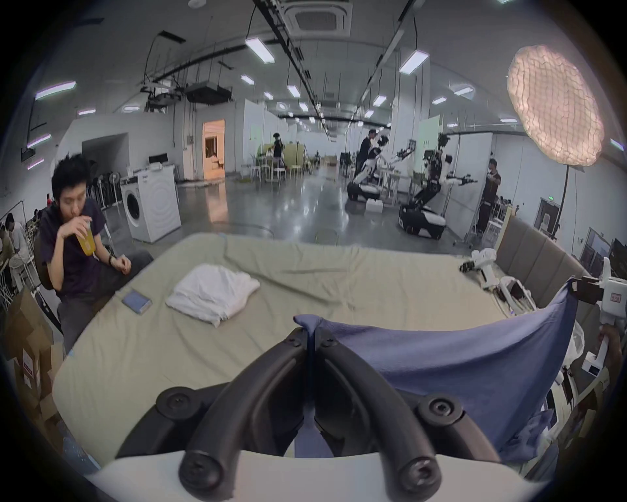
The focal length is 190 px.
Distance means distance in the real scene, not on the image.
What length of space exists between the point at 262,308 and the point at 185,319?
24.3cm

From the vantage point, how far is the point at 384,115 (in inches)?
203.55

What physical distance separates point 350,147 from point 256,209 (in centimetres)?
468.5

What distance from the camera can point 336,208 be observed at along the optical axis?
3166 millimetres

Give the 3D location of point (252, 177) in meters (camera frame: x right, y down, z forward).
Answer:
(-1.941, -2.347, 5.334)

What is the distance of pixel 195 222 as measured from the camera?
2270 mm

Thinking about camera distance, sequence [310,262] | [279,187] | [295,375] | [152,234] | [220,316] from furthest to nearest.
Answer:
[279,187], [152,234], [310,262], [220,316], [295,375]

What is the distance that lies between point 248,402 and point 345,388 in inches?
1.51

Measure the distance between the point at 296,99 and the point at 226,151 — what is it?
10.471 feet

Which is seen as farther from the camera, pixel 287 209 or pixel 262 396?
pixel 287 209

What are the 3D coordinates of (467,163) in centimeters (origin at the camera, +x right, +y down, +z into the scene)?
(243.5, -139.6, 205.1)

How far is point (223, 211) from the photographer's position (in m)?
2.713

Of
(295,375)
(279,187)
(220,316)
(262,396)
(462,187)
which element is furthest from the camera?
(279,187)

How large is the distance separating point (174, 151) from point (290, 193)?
200.12 inches

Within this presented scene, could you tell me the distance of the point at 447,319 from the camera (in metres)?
0.503

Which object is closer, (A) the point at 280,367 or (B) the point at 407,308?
(A) the point at 280,367

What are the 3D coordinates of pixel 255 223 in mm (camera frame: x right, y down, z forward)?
(-766, -377, 2338)

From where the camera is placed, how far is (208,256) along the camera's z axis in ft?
2.454

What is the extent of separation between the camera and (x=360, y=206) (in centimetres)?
337.9

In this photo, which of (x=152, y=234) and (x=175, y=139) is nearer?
(x=152, y=234)

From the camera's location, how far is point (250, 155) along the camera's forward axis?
5780 millimetres

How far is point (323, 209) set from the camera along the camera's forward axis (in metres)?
3.005

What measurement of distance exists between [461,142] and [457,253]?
199.8cm
